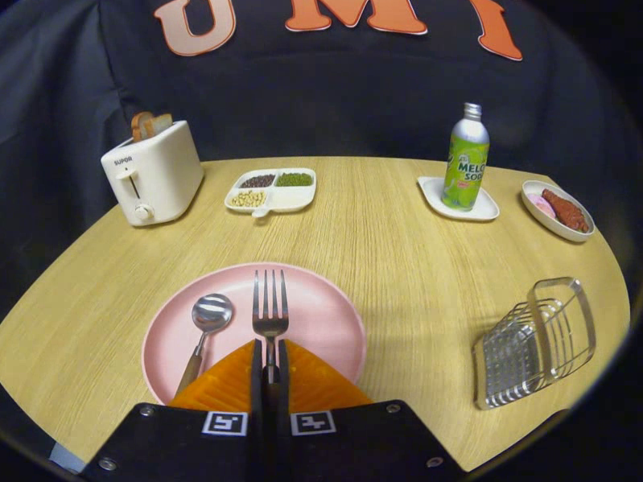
(1) Of the table at (393, 249) and the plate at (328, 313), which lies nearer to the camera?
Solution: Checking the table at (393, 249) against the plate at (328, 313), the one with less depth is the plate.
(2) Of the spot at (382, 150) and the spot at (292, 290), which lies nearer to the camera?
Solution: Checking the spot at (382, 150) against the spot at (292, 290), the one with less depth is the spot at (292, 290).
(3) Of the spot at (88, 302) and the spot at (231, 112), which lies nearer to the camera?
Solution: Checking the spot at (88, 302) against the spot at (231, 112), the one with less depth is the spot at (88, 302).
(4) Of the spot at (160, 144) and the spot at (318, 318), which lies nearer to the camera?
Solution: Checking the spot at (160, 144) against the spot at (318, 318), the one with less depth is the spot at (318, 318).
(5) the depth at the spot at (239, 290)? [centimeters]
Solution: The range from the camera to the spot at (239, 290) is 27.9 cm.
